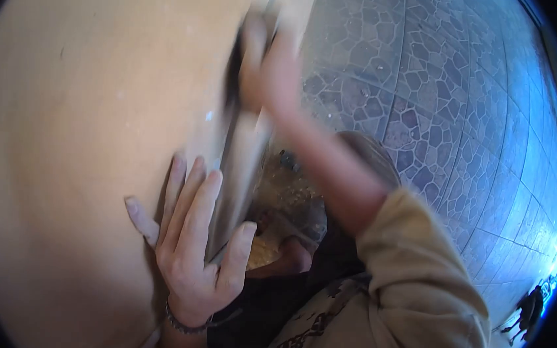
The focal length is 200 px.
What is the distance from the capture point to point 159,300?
0.608 ft

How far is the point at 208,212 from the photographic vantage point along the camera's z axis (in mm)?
139

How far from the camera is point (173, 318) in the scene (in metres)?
0.15

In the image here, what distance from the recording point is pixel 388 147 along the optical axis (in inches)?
20.21

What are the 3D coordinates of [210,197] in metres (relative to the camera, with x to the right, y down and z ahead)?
(-0.050, 0.018, 0.142)

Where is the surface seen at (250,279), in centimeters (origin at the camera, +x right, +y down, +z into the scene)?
(-5.3, 20.9, 36.1)

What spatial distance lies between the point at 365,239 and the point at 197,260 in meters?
0.19

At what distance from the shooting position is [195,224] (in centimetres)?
13.3

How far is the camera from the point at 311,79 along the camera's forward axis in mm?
512

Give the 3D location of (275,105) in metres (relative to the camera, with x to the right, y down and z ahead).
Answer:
(-0.003, -0.071, 0.202)

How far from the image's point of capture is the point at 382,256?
0.19 m

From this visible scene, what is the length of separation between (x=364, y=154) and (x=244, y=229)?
29.9 cm

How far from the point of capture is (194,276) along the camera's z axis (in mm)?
130

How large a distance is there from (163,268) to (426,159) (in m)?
0.67

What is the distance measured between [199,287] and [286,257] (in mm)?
449

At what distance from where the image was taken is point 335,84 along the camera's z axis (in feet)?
1.66

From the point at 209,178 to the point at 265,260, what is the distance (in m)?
0.60
